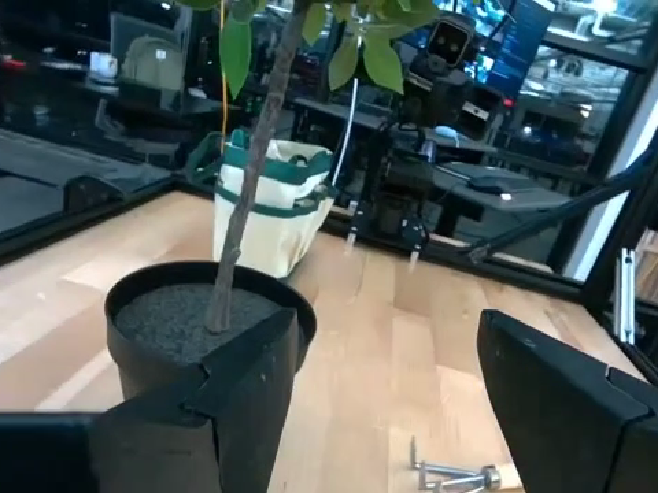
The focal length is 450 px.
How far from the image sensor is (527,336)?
87 mm

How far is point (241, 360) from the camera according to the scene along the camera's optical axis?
0.076 meters

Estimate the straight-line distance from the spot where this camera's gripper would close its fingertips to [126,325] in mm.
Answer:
200

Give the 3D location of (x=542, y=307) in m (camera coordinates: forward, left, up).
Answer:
(0.686, -0.337, -0.096)

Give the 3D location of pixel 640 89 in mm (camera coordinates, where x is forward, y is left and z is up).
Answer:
(3082, -2238, 1127)

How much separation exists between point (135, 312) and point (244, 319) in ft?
0.219

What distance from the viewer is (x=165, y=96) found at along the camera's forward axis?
206.6cm

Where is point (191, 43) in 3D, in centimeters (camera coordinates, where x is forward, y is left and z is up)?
(320.3, 98.1, 145.3)

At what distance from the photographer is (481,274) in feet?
2.445

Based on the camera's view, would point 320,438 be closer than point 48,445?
No

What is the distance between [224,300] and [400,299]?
35.6 centimetres

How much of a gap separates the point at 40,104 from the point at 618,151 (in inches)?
170.67

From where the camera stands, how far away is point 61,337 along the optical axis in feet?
1.187

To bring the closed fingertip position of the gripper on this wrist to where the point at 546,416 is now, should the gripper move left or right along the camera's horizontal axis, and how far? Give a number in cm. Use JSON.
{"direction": "right", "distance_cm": 2.3}

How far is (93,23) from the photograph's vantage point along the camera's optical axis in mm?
3221

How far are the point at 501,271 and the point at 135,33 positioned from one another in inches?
123.22

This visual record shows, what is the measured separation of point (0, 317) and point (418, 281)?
1.626 feet

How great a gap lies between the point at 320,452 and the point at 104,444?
31.0 centimetres

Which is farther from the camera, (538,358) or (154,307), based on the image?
(154,307)

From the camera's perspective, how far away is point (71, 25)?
3137 mm

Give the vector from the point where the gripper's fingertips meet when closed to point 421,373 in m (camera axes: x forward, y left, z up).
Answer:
(0.332, -0.079, -0.107)

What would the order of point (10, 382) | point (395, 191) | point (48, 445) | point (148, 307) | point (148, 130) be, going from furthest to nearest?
point (148, 130), point (395, 191), point (10, 382), point (148, 307), point (48, 445)

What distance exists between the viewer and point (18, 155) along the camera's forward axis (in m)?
3.232

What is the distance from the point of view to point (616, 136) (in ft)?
10.503

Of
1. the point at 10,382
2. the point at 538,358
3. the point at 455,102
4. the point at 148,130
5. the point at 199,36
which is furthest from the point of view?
the point at 199,36

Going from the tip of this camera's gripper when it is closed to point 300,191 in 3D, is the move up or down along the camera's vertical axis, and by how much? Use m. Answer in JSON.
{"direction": "up", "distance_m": 0.079}
